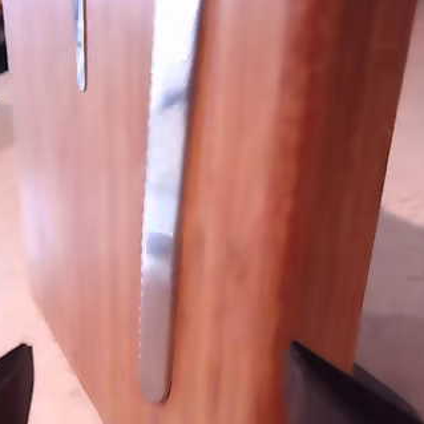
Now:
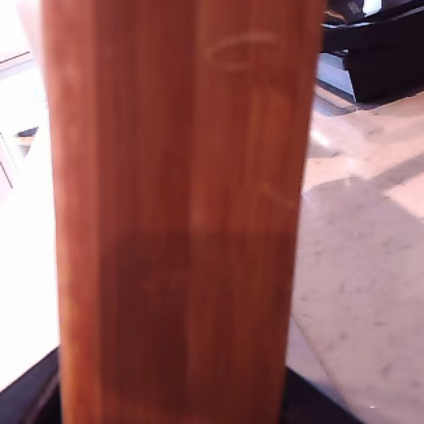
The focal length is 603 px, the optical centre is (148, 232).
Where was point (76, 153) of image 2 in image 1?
[300, 124]
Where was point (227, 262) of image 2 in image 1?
[358, 177]
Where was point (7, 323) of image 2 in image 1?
out of view
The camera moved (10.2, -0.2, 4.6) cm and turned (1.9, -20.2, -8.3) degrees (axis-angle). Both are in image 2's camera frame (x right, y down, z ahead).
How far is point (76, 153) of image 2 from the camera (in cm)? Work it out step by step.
In image 1: (300, 124)
Lens distortion: small
With the camera's turn undone = (300, 124) rotated by (-1.9, 20.2, 8.3) degrees = (574, 172)
Parallax in x = 574 - 76 = 498 px
Pixels from centre = 574 - 148 = 426 px
Depth = (focal length * move right - pixels from centre * move ahead) / parallax = (603 * 10.2 - 426 * 4.6) / 498 = (6150.6 - 1959.6) / 498 = 4191 / 498 = 8.4 cm
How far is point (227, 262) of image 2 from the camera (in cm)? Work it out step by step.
In image 1: (358, 177)
Lens distortion: small
With the camera's turn undone = (358, 177) rotated by (-1.9, 20.2, 8.3) degrees = (648, 243)
Parallax in x = 648 - 227 = 421 px
Pixels from centre = 648 - 148 = 500 px
Depth = (focal length * move right - pixels from centre * move ahead) / parallax = (603 * 10.2 - 500 * 4.6) / 421 = (6150.6 - 2300) / 421 = 3850.6 / 421 = 9.1 cm
